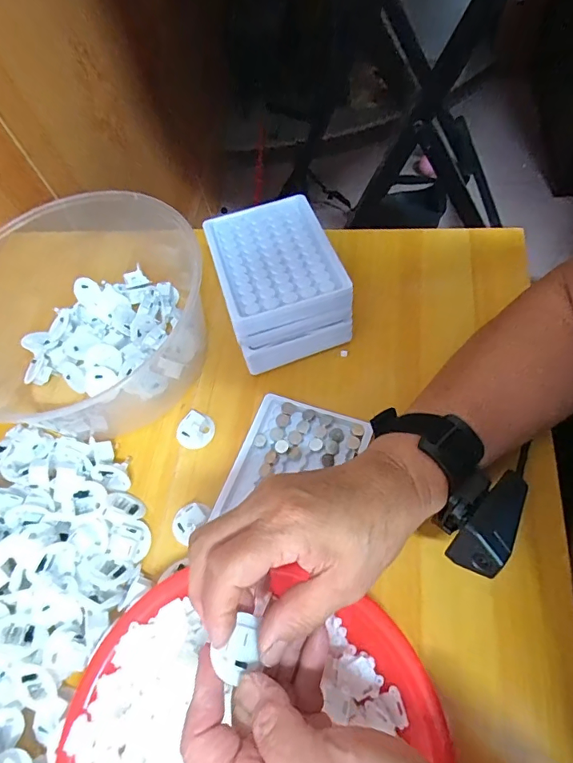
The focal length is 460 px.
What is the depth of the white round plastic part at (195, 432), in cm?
39.6
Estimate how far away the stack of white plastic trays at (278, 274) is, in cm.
41.5
